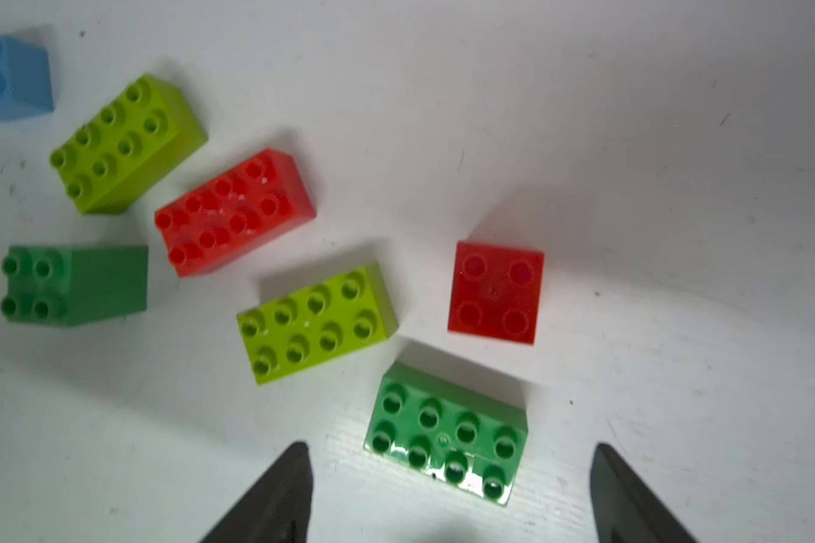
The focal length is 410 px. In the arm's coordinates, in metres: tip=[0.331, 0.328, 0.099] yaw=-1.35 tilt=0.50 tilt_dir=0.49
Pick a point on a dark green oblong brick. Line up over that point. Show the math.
Dark green oblong brick: pixel (443, 433)
Where the gripper would land: (473, 357)
Offset right in the image: about -0.012 m
Offset up in the image: about -0.024 m
Image right, in the arm's axes = (cos(yaw), sin(yaw)) = (cos(-1.35), sin(-1.35)) = (0.219, -0.976)
Image up, in the arm's axes = (-sin(yaw), cos(yaw)) = (0.976, 0.219)
Move = offset right * image right + offset up * image up = -0.012 * (0.219, -0.976) + (-0.024) * (0.976, 0.219) = (-0.026, 0.006) m
Target = tip + move = (0.331, 0.328) + (-0.026, 0.006) = (0.305, 0.334) m
Length of the move = sqrt((-0.026)^2 + 0.006^2) = 0.027 m
Lined up to begin with (within 0.02 m)? 0.027 >= 0.02, so no
